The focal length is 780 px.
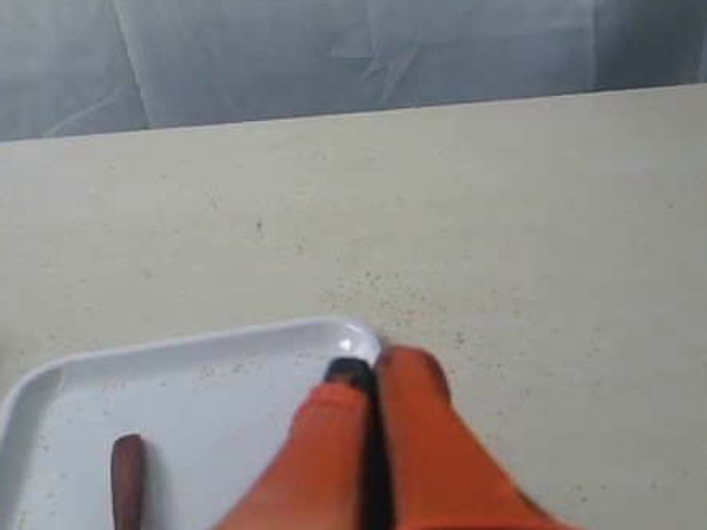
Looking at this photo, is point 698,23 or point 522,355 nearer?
point 522,355

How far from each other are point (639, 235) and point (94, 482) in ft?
1.15

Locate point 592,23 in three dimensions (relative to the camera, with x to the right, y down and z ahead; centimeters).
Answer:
(23.8, -24.0, 76.4)

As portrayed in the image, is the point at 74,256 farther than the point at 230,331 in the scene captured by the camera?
Yes

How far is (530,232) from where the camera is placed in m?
0.52

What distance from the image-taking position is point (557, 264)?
0.49 m

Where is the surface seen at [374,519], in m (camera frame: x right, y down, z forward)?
(0.003, 0.034, 0.109)

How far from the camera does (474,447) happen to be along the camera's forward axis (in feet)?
0.30

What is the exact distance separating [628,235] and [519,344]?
0.13 meters

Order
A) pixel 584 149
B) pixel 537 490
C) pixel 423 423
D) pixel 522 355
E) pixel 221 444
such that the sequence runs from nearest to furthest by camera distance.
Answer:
pixel 423 423 < pixel 537 490 < pixel 221 444 < pixel 522 355 < pixel 584 149

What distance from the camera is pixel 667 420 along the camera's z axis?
15.08 inches

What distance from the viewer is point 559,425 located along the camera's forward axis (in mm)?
387

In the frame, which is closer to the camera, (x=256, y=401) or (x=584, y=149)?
(x=256, y=401)

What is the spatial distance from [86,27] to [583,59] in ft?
1.63

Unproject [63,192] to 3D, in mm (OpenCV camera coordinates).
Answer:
(-227, -57, 619)

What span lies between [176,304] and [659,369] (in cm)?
28.1

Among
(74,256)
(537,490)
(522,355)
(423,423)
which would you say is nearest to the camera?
(423,423)

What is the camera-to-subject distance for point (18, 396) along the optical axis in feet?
1.39

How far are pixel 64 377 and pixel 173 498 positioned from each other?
0.11m

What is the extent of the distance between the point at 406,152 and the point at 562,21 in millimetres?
260

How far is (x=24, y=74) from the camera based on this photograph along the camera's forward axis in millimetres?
799

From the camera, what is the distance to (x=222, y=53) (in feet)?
2.56

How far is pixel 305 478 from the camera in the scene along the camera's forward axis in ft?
0.28
